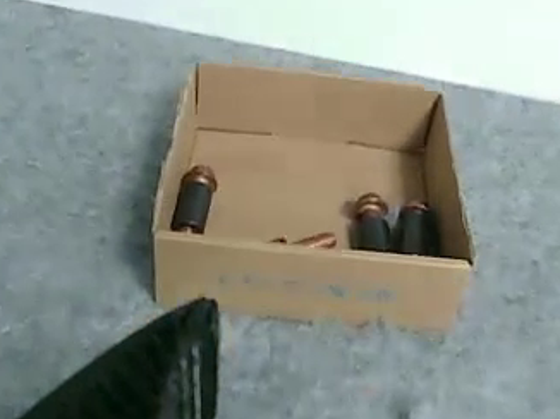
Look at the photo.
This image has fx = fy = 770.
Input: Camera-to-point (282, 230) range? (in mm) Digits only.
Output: 422
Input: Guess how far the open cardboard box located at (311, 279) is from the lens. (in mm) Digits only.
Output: 372
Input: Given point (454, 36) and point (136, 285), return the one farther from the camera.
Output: point (454, 36)
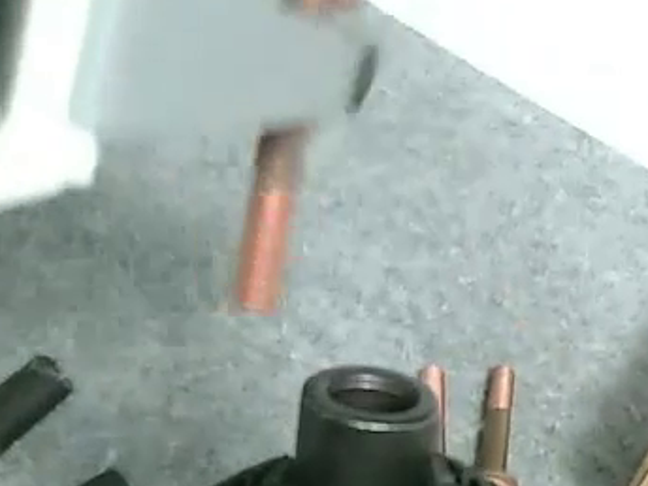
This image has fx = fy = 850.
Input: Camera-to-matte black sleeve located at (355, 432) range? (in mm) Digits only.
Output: 109
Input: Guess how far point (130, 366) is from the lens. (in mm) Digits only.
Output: 322
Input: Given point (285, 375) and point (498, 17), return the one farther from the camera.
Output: point (498, 17)
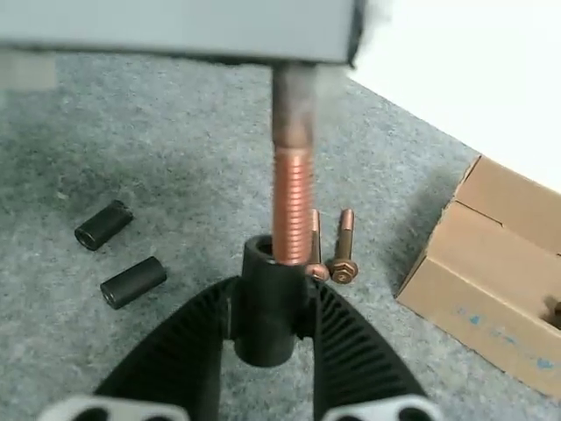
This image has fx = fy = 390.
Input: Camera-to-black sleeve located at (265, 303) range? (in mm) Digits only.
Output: 110
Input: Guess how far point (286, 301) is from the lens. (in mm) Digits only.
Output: 110
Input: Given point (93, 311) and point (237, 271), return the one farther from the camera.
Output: point (237, 271)
